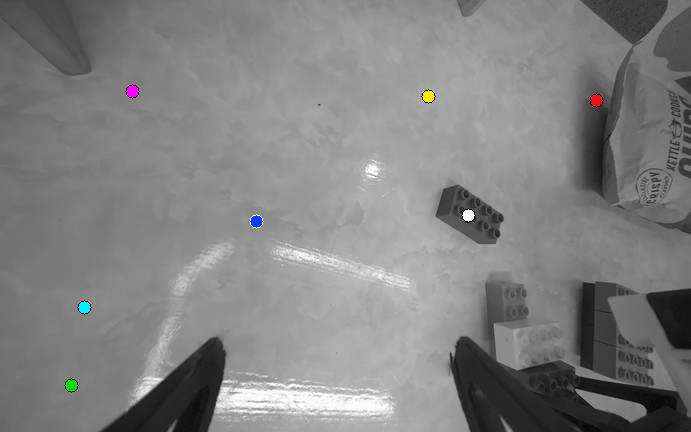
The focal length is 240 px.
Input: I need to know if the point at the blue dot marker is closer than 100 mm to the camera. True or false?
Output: False
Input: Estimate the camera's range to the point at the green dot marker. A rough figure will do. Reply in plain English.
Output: I'd estimate 141 mm.
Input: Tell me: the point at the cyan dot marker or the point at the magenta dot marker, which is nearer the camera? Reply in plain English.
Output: That would be the point at the cyan dot marker.
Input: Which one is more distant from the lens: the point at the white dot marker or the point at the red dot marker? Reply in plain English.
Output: Looks like the point at the red dot marker.
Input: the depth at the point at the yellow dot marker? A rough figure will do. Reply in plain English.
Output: It's roughly 263 mm from the lens.
